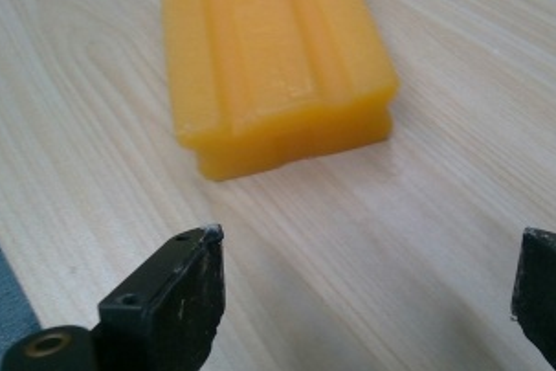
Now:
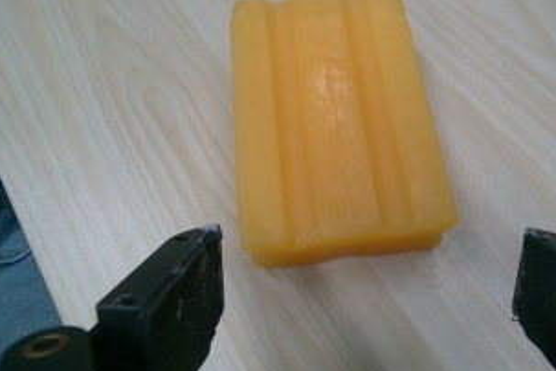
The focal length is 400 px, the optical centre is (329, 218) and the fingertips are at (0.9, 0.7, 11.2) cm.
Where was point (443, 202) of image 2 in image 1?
[378, 63]
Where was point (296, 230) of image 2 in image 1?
[232, 115]
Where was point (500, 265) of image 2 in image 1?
[459, 145]
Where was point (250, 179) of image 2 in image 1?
[181, 74]
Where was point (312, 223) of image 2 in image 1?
[248, 105]
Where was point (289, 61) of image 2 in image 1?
out of view
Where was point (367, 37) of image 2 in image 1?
out of view
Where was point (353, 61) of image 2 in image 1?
out of view
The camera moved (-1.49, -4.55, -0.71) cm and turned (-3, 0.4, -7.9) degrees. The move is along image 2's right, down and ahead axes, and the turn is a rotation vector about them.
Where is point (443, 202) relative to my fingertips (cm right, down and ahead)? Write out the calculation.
Same point in image 1: (378, 63)
Lens distortion: small
Without the rotation = (378, 63) rotated by (3, -0.4, 7.9) degrees = (399, 47)
Disparity in y = 47 − 202 = -155 px
Pixels from centre = 47 − 218 = -171 px
Depth = (focal length × move down − pixels from centre × move ahead) ÷ disparity = (400 × (-4.55) − (-171) × (-0.71)) ÷ (-155) = (-1820 − 121.41) ÷ (-155) = -1941.41 ÷ (-155) = 12.5 cm
Right of the camera = (x − centre x) × depth ÷ focal length = (443 − 329) × 12.5 ÷ 400 = 3.6 cm
Down from the camera = (y − centre y) × depth ÷ focal length = (202 − 218) × 12.5 ÷ 400 = -0.5 cm
Offset = (right, down, depth) − fingertips = (3.6, -0.5, 12.5) − (0.9, 0.7, 11.2) = (2.7, -1.2, 1.3) cm
Between the fingers? no
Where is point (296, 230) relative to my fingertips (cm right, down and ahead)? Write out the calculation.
Same point in image 1: (232, 115)
Lens distortion: small
Without the rotation = (232, 115) rotated by (3, -0.4, 7.9) degrees = (244, 79)
Disparity in y = 79 − 230 = -151 px
Pixels from centre = 79 − 218 = -139 px
Depth = (focal length × move down − pixels from centre × move ahead) ÷ disparity = (400 × (-4.55) − (-139) × (-0.71)) ÷ (-151) = (-1820 − 98.69) ÷ (-151) = -1918.69 ÷ (-151) = 12.7 cm
Right of the camera = (x − centre x) × depth ÷ focal length = (296 − 329) × 12.7 ÷ 400 = -1.0 cm
Down from the camera = (y − centre y) × depth ÷ focal length = (230 − 218) × 12.7 ÷ 400 = 0.4 cm
Offset = (right, down, depth) − fingertips = (-1.0, 0.4, 12.7) − (0.9, 0.7, 11.2) = (-1.9, -0.3, 1.5) cm
Between the fingers? maybe
